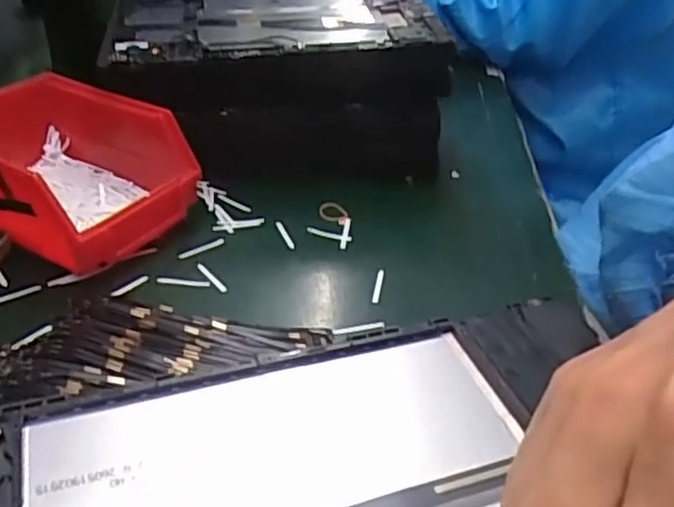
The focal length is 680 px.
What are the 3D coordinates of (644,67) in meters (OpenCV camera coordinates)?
(0.337, -0.204, 0.753)

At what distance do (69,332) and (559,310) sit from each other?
255 millimetres

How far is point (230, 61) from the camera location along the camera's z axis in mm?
466

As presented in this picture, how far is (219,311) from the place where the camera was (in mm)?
389

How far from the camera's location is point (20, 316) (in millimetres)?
378

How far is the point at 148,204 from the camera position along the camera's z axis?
0.412 meters

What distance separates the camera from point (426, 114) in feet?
1.692

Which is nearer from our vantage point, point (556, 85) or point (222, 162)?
point (222, 162)

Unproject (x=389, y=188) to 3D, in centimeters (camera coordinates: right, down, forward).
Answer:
(4.0, -4.9, 51.9)

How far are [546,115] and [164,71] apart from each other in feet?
1.598

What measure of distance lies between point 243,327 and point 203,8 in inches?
12.16

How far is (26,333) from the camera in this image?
0.365 metres

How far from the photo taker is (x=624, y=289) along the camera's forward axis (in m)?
0.216

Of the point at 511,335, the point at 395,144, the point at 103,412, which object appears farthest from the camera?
the point at 395,144

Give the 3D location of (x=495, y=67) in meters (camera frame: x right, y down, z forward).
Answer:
(0.169, -0.199, 0.730)

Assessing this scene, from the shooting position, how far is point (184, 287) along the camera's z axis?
408 mm

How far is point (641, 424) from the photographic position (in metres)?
0.124

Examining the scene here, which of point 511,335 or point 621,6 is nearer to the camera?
point 511,335

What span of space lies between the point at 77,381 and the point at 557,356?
229 millimetres

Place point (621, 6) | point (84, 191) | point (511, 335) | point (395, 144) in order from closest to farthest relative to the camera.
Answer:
point (511, 335), point (84, 191), point (395, 144), point (621, 6)

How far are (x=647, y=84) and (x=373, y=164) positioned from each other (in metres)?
0.429

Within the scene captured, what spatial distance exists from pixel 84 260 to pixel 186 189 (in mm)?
83

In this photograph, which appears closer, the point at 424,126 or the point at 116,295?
the point at 116,295
